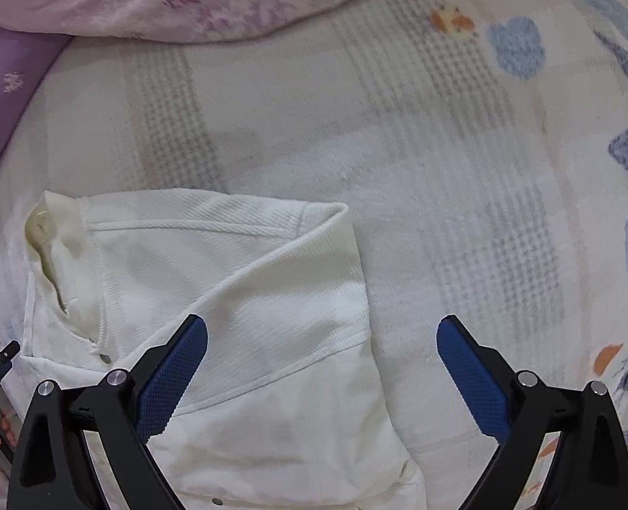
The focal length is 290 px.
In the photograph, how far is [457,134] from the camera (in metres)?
0.176

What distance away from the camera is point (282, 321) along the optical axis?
0.212 metres

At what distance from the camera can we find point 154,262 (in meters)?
0.227

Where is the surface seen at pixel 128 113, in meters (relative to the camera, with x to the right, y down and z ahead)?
(-0.176, -0.129, 0.209)

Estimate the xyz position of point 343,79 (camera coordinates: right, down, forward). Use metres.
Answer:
(0.021, -0.125, 0.182)

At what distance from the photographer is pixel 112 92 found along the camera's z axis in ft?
0.680

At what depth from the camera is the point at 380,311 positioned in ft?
0.678

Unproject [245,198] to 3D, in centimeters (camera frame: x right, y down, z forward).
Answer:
(-5.0, -4.1, 20.6)

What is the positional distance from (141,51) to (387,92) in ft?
0.785

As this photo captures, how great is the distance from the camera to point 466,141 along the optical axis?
6.92 inches

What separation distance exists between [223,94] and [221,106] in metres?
0.011

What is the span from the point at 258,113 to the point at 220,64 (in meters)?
0.060

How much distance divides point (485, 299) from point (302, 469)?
22.0cm

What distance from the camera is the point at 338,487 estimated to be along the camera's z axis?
0.214 metres

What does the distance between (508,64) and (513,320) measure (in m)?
0.207

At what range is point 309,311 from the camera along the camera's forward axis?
0.694 feet

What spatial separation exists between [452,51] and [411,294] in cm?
18.9

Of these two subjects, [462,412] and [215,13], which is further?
[462,412]

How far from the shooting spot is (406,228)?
7.62 inches
